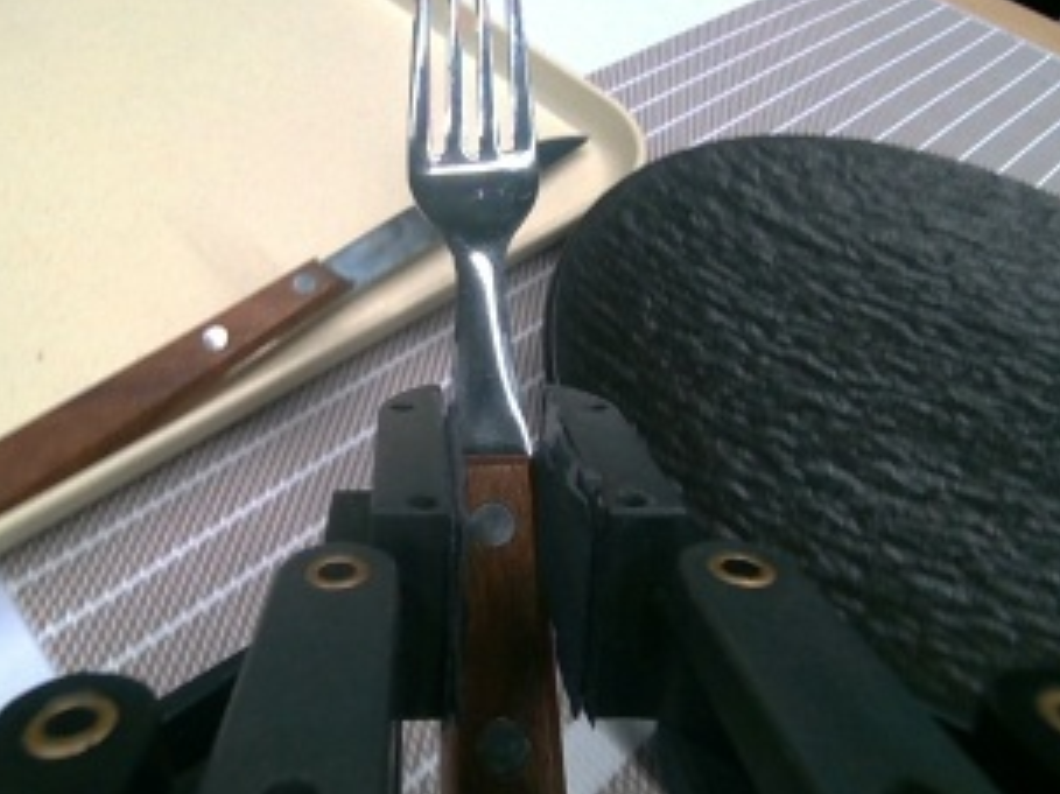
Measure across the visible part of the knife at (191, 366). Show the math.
Actual span ≈ 1.5 cm
Edge pixels: (176, 340), (209, 398)
Span in the image = √((209 − 176)² + (398 − 340)²) = 67 px
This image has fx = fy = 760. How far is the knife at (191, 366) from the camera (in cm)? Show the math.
Depth = focal length × actual span ÷ span in the image = 760 × 1.5 ÷ 67 = 17.0 cm
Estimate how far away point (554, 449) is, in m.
0.091
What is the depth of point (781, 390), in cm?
19.0
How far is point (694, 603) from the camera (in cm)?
6.6
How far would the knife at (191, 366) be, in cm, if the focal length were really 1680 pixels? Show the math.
Depth = focal length × actual span ÷ span in the image = 1680 × 1.5 ÷ 67 = 37.6 cm
